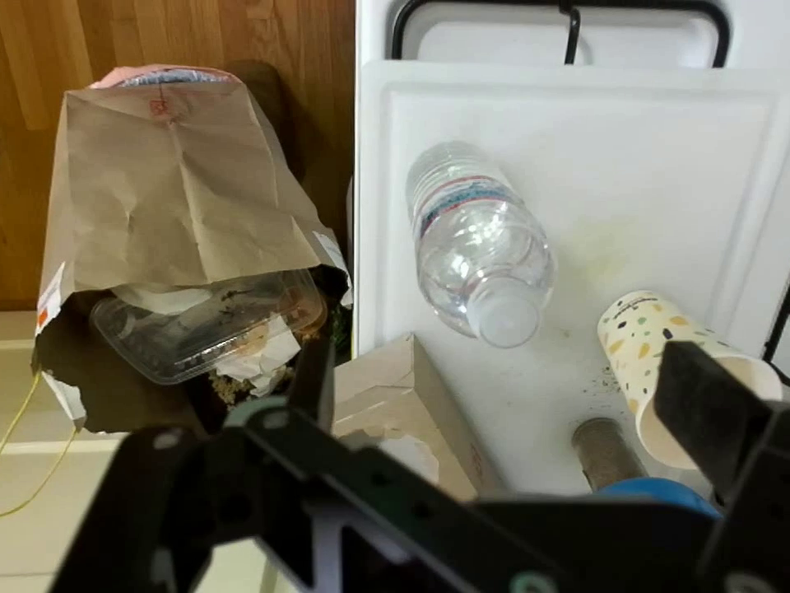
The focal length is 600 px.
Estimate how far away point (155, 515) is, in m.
0.089
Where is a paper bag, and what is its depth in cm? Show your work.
Position in the image: (183, 211)
Endpoints: (45, 243), (317, 264)
Size in pixels = √((317 - 45)² + (264 - 243)²) = 273 px
Real size ≈ 26.8 cm
Depth = focal length · real size / size in pixels = 600 · 26.8 / 273 = 58.9 cm
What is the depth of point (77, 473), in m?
0.992
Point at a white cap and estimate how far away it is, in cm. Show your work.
Position in the image: (504, 305)
Endpoints: (472, 296), (536, 328)
Size in pixels = √((536 - 472)² + (328 - 296)²) = 72 px
Real size ≈ 2.8 cm
Depth = focal length · real size / size in pixels = 600 · 2.8 / 72 = 23.3 cm
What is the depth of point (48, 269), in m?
0.575
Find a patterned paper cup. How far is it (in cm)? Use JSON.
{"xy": [643, 319], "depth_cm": 41.2}
